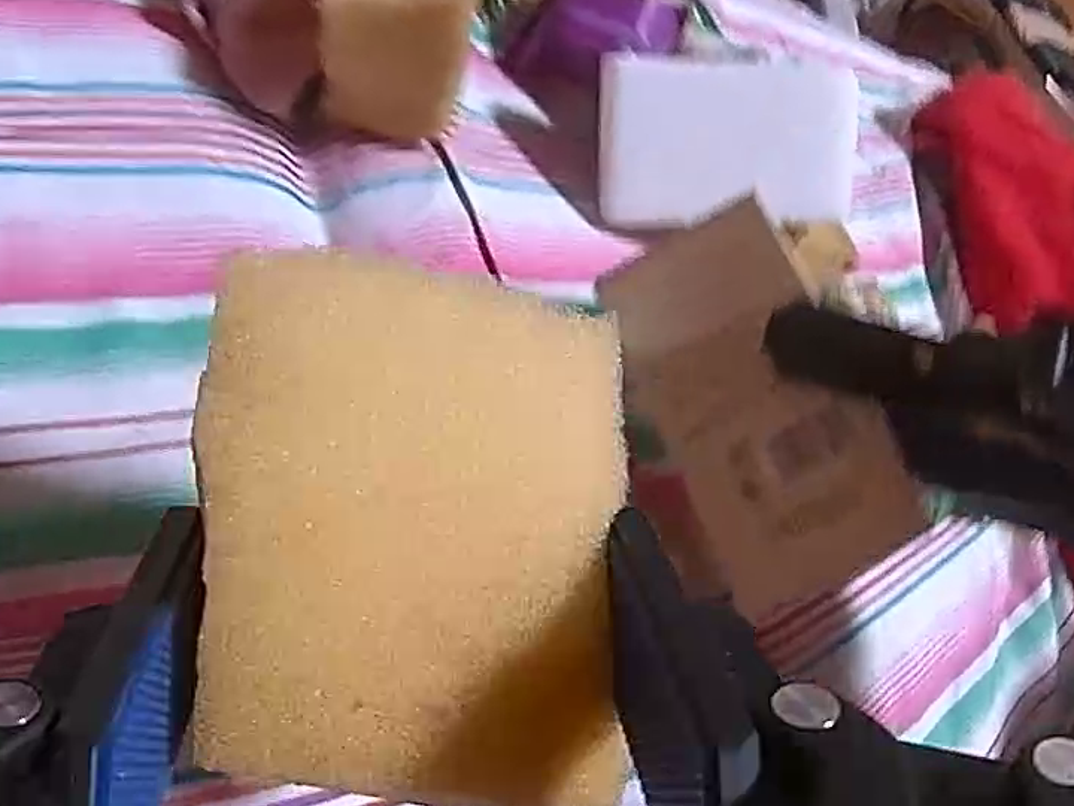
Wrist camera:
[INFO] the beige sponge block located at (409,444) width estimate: 4.9 cm.
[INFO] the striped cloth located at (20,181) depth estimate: 21.1 cm.
